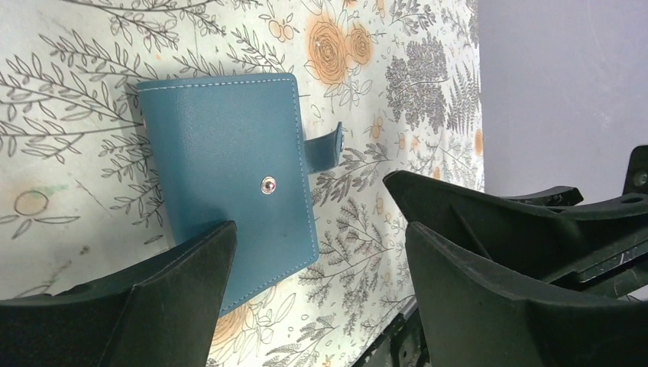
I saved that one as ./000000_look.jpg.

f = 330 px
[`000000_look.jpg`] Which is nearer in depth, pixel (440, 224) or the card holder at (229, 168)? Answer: the card holder at (229, 168)
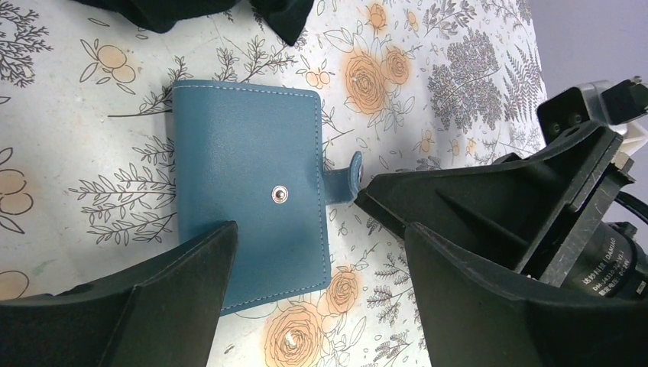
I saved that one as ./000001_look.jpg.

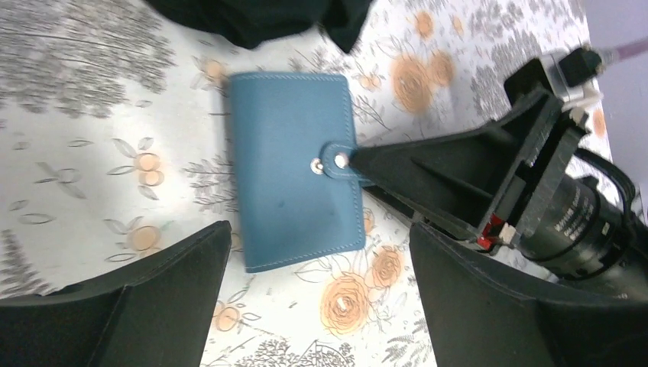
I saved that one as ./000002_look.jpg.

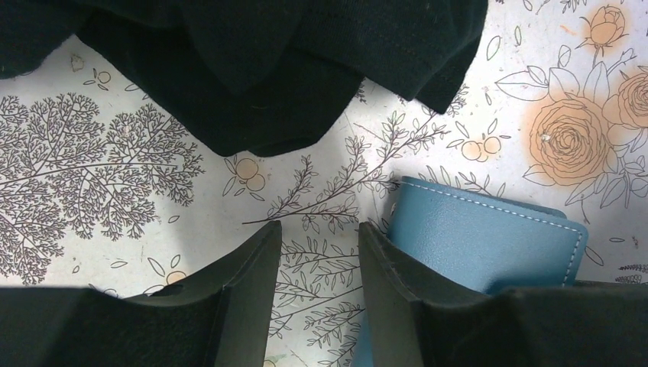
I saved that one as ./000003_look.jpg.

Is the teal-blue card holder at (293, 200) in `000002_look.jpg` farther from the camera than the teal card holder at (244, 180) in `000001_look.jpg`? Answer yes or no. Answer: yes
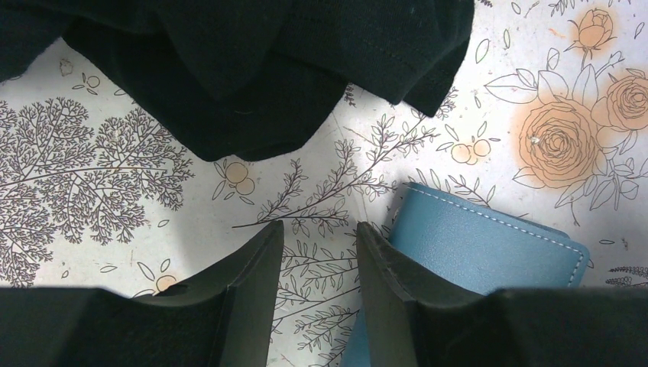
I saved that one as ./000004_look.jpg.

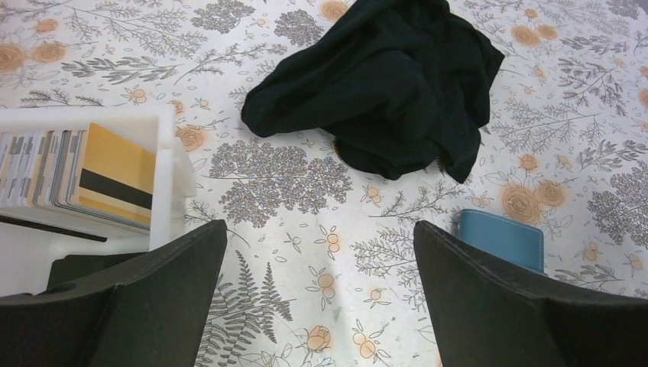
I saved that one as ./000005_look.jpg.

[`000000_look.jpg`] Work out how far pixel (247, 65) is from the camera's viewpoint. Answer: about 172 millimeters
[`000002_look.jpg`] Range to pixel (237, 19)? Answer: about 144 millimeters
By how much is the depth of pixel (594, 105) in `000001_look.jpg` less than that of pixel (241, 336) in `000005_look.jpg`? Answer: 44 millimeters
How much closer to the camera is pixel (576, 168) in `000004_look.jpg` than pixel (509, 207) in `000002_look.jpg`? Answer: 25 millimeters
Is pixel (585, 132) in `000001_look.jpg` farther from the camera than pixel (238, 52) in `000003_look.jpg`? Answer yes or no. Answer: yes
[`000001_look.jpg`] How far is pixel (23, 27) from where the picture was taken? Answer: about 119 millimeters
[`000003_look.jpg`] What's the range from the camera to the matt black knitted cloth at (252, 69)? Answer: about 81 millimeters
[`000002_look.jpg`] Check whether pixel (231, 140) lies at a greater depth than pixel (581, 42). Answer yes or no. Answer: no
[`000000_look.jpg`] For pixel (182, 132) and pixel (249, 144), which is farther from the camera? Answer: pixel (249, 144)
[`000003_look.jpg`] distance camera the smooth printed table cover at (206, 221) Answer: about 151 millimeters
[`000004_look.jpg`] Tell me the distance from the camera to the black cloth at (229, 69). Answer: about 80 millimeters
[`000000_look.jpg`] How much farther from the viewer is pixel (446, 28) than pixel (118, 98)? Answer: about 259 millimeters
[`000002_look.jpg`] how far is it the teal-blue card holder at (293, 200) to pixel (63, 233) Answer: about 104 millimeters
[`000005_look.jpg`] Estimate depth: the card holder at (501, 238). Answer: about 284 millimeters
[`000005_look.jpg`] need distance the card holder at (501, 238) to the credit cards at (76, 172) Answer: about 323 millimeters
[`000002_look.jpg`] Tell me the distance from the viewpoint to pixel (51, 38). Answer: about 141 millimeters
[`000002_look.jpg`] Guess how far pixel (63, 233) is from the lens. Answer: about 141 millimeters
